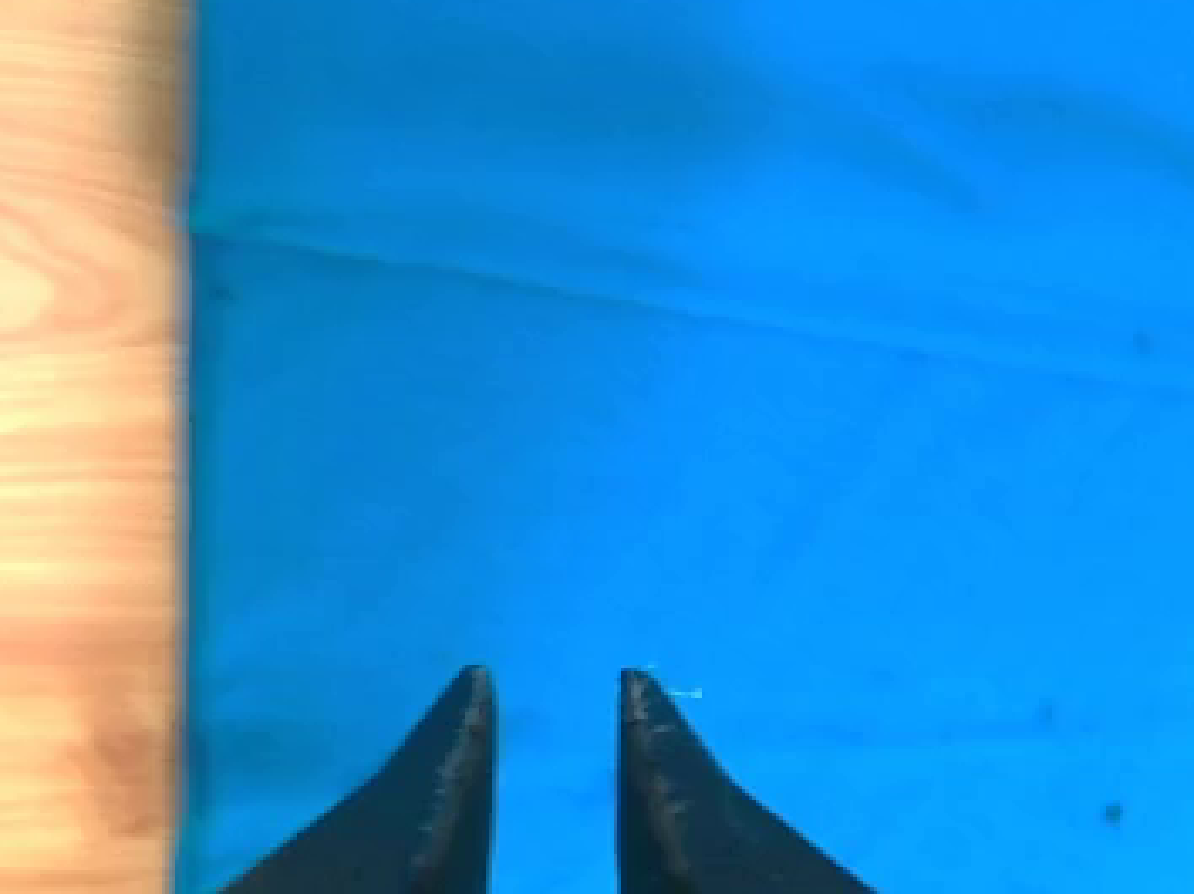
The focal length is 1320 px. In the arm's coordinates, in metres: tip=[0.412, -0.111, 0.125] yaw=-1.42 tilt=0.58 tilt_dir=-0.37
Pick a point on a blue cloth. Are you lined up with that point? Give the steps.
Blue cloth: pixel (919, 231)
Going straight down, the gripper lands at: (373, 427)
Error right in the image ≈ 0.113 m
Error up in the image ≈ 0.032 m
Image right, in the arm's axes = (cos(yaw), sin(yaw)) = (cos(-1.42), sin(-1.42)) = (0.150, -0.989)
Image up, in the arm's axes = (-sin(yaw), cos(yaw)) = (0.989, 0.150)
Move = error right × image right + error up × image up = 0.113 × (0.150, -0.989) + 0.032 × (0.989, 0.150) = (0.049, -0.107) m
Target = tip + move = (0.412, -0.111) + (0.049, -0.107) = (0.461, -0.218) m
Length of the move = √(0.049² + (-0.107)²) = 0.118 m
Lined up (within 0.02 m)? 0.118 ≥ 0.02, so no
